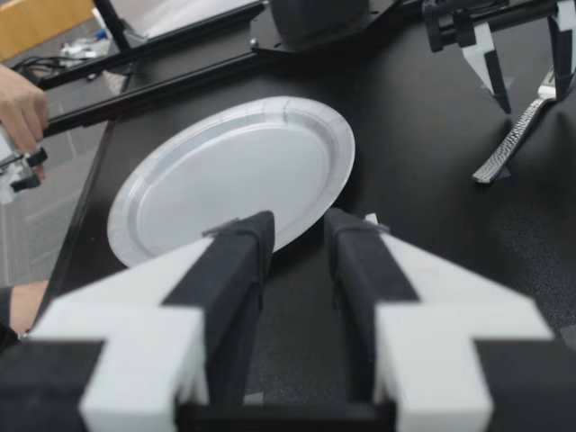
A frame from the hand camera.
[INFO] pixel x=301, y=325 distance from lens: 43.9 centimetres
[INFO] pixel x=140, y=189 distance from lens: 66.3 centimetres
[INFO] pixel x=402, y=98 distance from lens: 63.2 centimetres
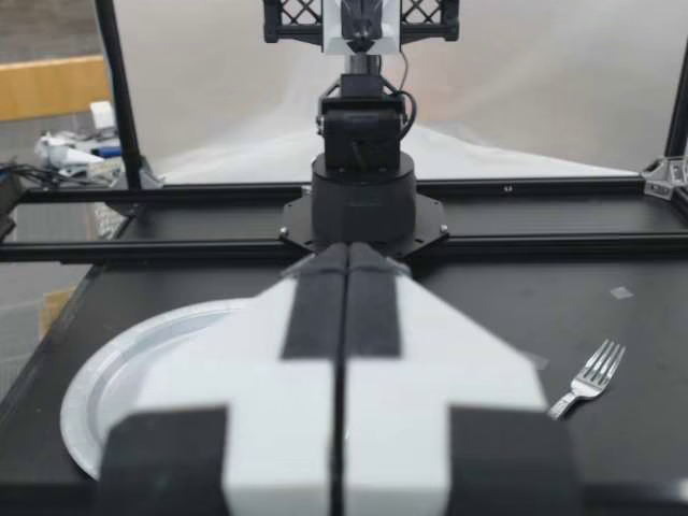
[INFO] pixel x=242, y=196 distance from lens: 105.8 centimetres
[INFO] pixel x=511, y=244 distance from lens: 86.8 centimetres
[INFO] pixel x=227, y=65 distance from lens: 108.2 centimetres
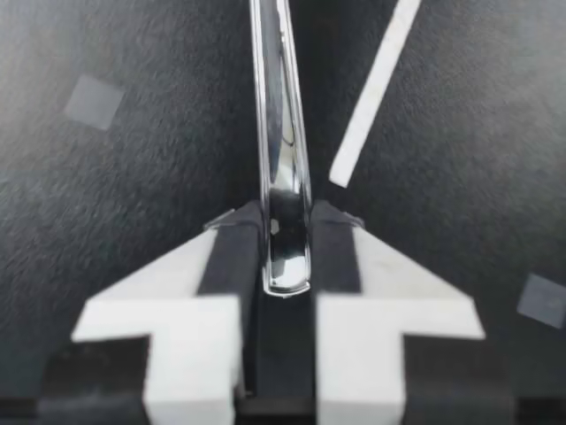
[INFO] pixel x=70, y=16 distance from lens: 22.5 centimetres
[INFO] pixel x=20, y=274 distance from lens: 22.0 centimetres
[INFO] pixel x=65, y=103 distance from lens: 22.4 centimetres
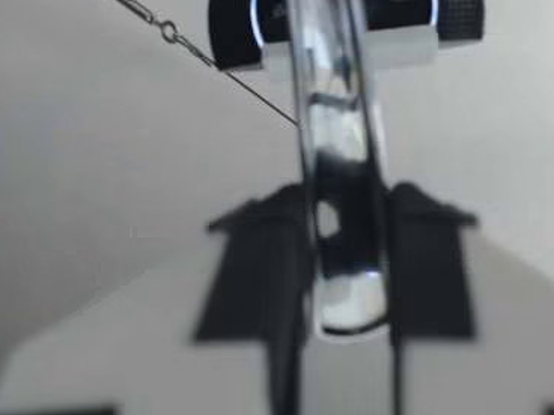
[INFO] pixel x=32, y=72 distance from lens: 83.6 centimetres
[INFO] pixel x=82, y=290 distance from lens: 70.3 centimetres
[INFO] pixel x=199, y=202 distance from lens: 76.0 centimetres
